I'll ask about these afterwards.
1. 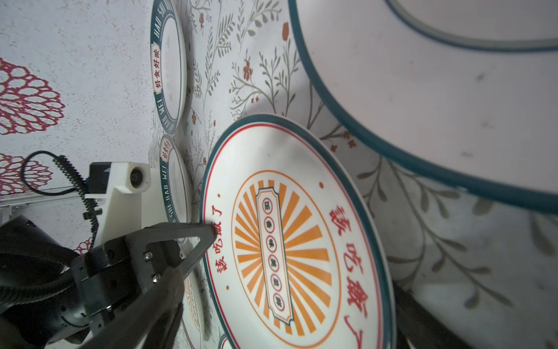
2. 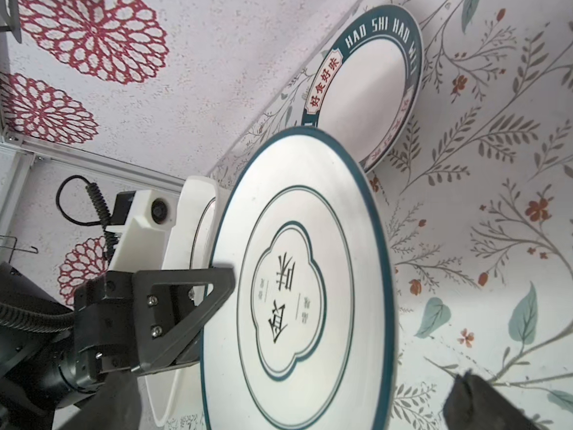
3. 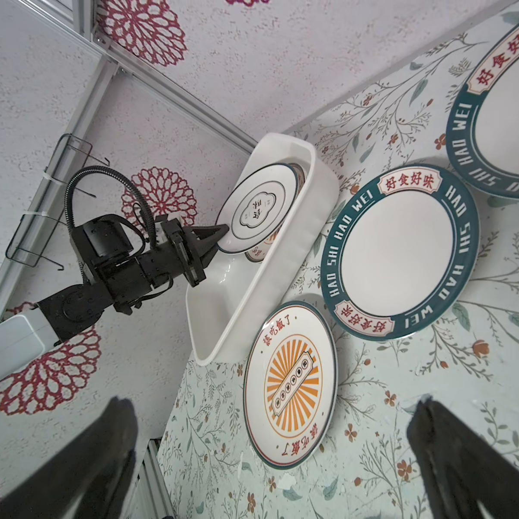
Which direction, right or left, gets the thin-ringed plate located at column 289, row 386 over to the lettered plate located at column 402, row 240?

right

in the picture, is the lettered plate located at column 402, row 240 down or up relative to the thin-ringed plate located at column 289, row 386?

up

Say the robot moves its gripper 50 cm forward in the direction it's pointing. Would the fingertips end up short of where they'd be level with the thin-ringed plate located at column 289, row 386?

nope

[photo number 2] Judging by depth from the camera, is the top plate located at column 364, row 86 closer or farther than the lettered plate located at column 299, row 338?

farther

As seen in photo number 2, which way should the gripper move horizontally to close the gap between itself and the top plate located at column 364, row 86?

right

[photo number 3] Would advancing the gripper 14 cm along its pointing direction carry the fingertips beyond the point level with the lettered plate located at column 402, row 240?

nope

